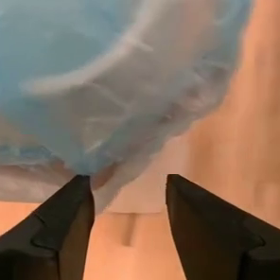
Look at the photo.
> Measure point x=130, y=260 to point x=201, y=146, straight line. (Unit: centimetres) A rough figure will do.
About 15 cm.
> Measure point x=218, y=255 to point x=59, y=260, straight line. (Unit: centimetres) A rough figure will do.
About 4 cm.
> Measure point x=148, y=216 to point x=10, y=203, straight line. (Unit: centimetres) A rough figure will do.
About 18 cm.
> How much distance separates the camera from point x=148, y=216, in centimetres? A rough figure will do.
35 cm or so.
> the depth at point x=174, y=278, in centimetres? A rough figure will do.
32 cm.
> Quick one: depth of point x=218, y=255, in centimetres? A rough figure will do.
About 7 cm from the camera.
